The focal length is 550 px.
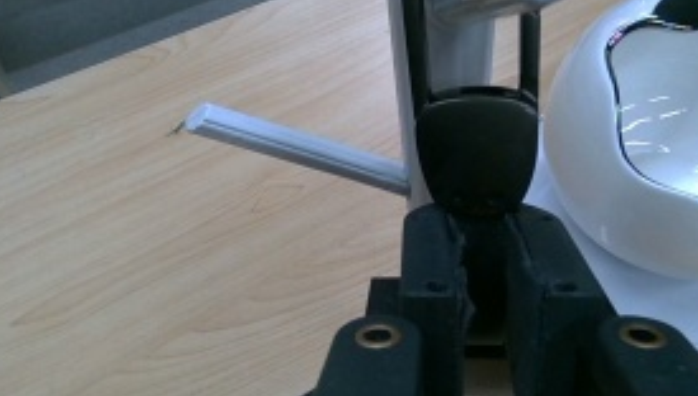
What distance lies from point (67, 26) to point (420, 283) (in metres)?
1.73

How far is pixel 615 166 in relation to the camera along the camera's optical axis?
0.20 metres

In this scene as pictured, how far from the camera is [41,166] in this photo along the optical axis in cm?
35.8

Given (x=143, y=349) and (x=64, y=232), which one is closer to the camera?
(x=143, y=349)

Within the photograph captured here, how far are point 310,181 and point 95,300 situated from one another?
126 mm

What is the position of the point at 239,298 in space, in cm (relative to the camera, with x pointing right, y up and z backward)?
(-5.3, -5.0, -28.1)

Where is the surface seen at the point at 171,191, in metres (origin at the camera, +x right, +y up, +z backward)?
(-0.100, 0.003, -0.333)

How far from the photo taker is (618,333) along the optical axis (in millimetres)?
69

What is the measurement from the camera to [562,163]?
0.23 metres

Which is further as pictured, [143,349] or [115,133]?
[115,133]

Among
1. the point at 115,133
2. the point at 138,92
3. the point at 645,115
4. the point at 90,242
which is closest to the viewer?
the point at 645,115

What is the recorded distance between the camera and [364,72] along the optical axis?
0.39m

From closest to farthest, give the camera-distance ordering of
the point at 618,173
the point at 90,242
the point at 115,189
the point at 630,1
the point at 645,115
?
the point at 618,173, the point at 630,1, the point at 645,115, the point at 90,242, the point at 115,189

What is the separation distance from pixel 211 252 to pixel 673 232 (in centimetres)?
22.2

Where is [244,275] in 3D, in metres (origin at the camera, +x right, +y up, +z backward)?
(-0.052, -0.040, -0.289)

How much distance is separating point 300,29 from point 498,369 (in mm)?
367

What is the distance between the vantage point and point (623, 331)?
69 millimetres

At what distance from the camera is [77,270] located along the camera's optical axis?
1.000 ft

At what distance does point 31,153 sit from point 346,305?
0.754 feet

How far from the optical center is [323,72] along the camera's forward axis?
389mm

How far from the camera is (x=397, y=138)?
1.116ft

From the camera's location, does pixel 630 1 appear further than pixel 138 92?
No

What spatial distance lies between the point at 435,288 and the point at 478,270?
0.02 m
